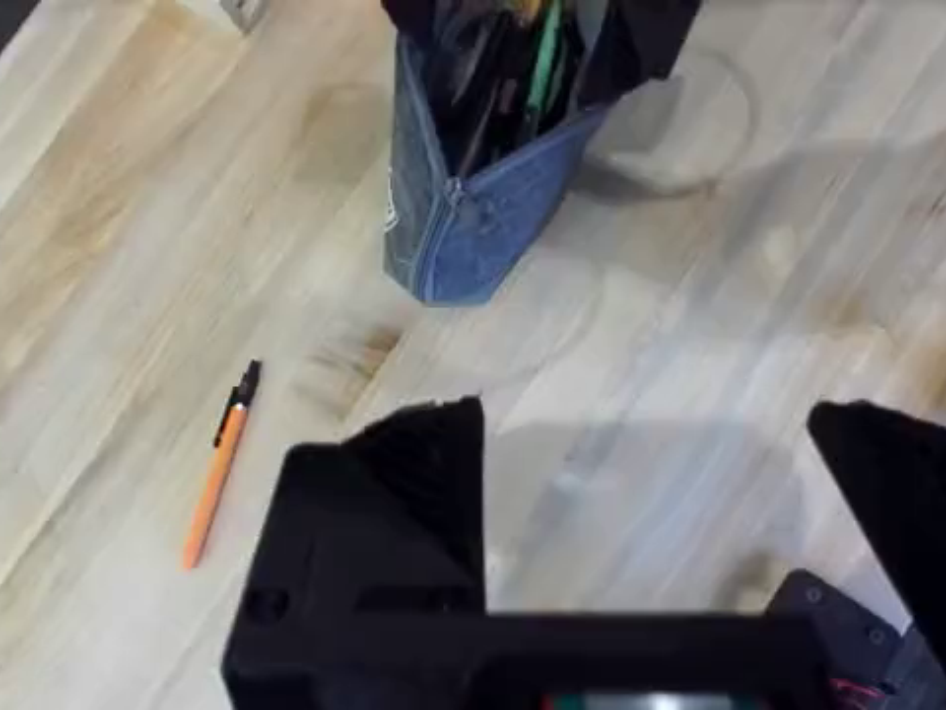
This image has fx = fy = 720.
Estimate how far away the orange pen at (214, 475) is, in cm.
47.9
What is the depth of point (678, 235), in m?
0.48
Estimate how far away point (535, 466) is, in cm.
46.5
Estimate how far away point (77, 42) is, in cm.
55.7
